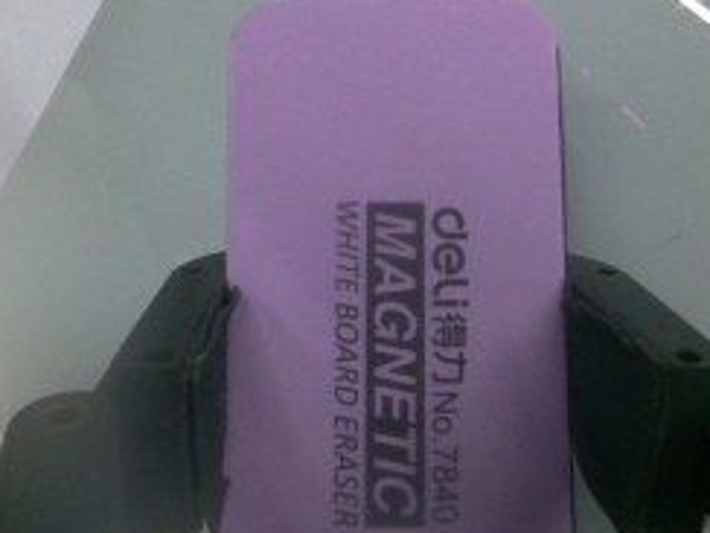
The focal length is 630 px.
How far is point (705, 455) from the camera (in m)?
0.071
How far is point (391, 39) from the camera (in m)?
0.094
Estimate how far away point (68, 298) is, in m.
0.216
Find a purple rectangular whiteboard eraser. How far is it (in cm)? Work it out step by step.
Pixel: (397, 511)
Edge pixels: (240, 302), (560, 302)
Size in the image = 560 − 240 = 320 px
Physical size ≈ 4.6 cm
Depth = focal length × physical size / size in the image = 630 × 4.6 / 320 = 9.1 cm
